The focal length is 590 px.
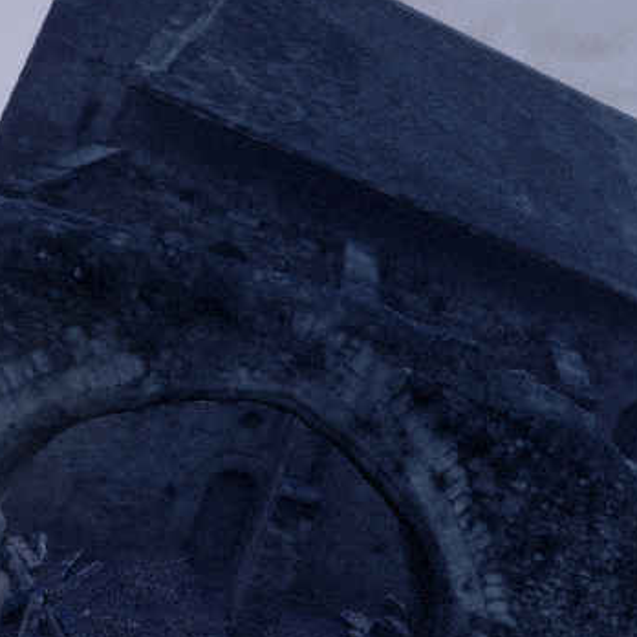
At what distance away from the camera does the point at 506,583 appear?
237 inches

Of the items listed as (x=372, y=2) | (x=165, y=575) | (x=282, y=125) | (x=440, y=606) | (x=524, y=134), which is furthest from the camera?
(x=372, y=2)

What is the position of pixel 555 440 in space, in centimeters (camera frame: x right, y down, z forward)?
(250, 126, 606)

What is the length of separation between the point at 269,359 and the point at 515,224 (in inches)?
282

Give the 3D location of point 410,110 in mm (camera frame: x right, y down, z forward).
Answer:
(1973, -4374, 11919)

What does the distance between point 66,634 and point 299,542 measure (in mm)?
3039

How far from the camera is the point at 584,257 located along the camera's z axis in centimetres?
1123

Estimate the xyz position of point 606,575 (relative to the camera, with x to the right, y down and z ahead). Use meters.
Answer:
(3.05, 2.68, 6.14)

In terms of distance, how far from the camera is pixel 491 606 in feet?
19.7

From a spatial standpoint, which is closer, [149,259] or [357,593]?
[149,259]

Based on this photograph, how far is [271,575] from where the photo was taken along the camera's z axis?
8.62m

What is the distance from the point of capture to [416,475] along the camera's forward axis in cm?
589

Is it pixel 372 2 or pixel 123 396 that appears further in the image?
pixel 372 2

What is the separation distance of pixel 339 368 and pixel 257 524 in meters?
4.59

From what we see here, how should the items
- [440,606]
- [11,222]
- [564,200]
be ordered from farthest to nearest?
[564,200]
[440,606]
[11,222]

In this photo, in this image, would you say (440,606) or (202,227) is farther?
(202,227)

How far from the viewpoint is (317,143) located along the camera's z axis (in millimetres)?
10054

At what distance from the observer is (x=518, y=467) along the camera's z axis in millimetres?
6006

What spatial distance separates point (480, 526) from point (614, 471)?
158cm

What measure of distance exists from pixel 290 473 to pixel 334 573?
2639 mm

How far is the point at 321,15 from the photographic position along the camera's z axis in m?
12.8

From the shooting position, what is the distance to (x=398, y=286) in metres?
10.4

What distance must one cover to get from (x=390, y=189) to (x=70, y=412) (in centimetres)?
622
